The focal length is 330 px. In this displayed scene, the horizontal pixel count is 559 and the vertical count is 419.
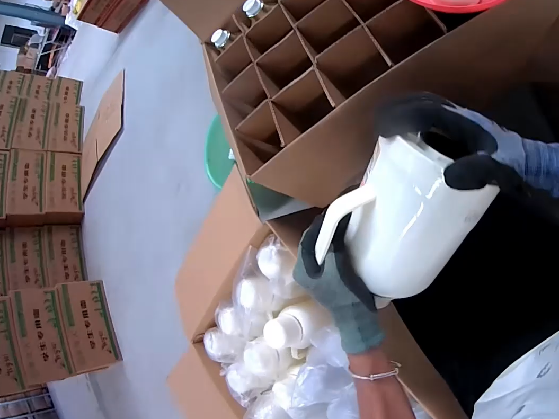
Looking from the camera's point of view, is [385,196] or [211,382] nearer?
[385,196]

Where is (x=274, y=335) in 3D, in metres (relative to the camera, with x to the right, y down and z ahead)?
(-0.021, 0.309, 0.767)

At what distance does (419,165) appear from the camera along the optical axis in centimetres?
24.8

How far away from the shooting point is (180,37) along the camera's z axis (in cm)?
168.4

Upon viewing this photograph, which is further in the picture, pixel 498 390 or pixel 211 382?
pixel 211 382

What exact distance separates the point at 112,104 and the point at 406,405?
283.9 centimetres

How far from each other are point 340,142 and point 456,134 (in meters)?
0.34

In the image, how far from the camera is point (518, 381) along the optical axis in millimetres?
272

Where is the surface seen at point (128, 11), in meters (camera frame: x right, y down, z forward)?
(-1.554, -1.842, 2.422)

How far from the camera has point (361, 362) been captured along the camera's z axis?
323 millimetres

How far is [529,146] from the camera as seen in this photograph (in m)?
0.22

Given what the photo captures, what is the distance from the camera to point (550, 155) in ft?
0.69

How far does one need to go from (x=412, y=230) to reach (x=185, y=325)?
0.97 m

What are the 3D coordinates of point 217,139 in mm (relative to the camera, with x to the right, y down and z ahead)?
(-240, -260, 1195)

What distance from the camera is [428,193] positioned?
0.25 m

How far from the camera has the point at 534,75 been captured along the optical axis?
483 millimetres

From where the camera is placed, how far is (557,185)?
212mm

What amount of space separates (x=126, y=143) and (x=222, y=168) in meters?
1.28

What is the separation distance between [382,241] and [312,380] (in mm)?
538

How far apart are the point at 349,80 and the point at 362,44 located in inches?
3.24
